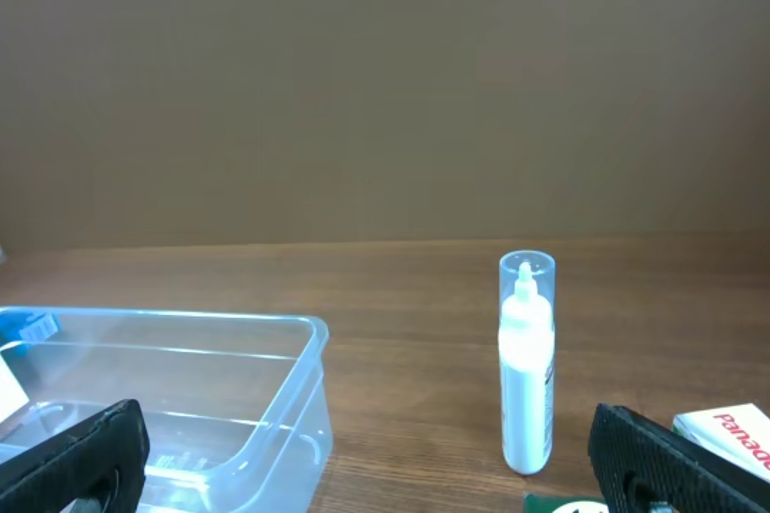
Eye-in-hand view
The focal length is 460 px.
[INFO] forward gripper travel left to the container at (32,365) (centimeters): 25
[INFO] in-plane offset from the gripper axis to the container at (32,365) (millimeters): left 306 and down 183
